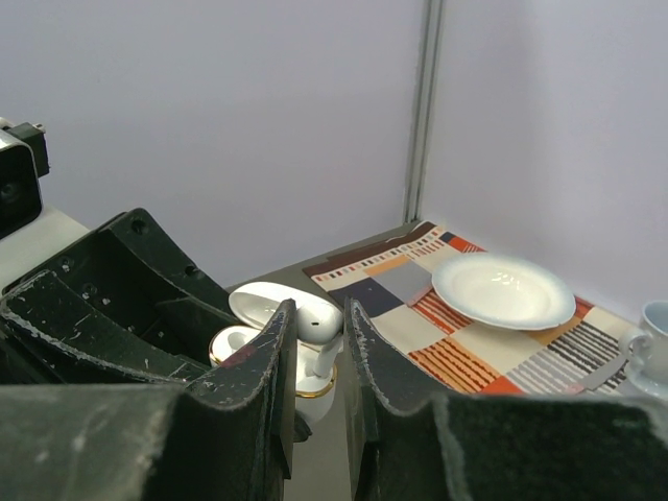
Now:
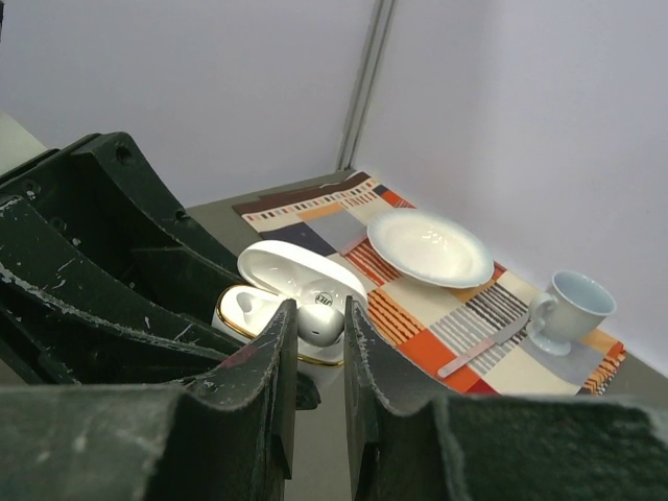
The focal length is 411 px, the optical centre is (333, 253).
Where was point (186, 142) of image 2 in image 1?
[257, 217]
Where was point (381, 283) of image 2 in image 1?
[451, 331]
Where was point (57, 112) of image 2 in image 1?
[151, 207]
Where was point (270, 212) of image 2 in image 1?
[338, 271]
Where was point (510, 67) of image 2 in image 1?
[560, 98]
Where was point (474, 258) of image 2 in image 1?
[551, 296]
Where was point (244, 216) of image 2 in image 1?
[313, 277]
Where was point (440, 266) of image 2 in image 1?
[516, 308]
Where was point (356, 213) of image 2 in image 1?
[422, 263]
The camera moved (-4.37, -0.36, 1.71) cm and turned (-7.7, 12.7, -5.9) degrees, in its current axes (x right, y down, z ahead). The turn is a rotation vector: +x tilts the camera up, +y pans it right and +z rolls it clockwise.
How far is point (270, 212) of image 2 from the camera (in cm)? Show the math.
Match in image 1: (338, 271)
Lens distortion: small
Corrected for the turn = (338, 271) rotated by (7.7, -12.7, 5.9) degrees = (246, 211)
Parallax in x = 246 − 270 = -24 px
Pixels from centre = 246 − 333 = -87 px
Depth = (focal length × move right − pixels from centre × move ahead) / parallax = (411 × (-4.37) − (-87) × 1.71) / (-24) = (-1796.07 − (-148.77)) / (-24) = -1647.3 / (-24) = 68.6 cm
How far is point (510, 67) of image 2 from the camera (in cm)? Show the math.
Match in image 1: (560, 98)
Lens distortion: small
Corrected for the turn = (560, 98) rotated by (7.7, -12.7, 5.9) degrees = (478, 69)
Parallax in x = 478 − 510 = -32 px
Pixels from centre = 478 − 333 = 145 px
Depth = (focal length × move right − pixels from centre × move ahead) / parallax = (411 × (-4.37) − 145 × 1.71) / (-32) = (-1796.07 − 247.95) / (-32) = -2044.02 / (-32) = 63.9 cm
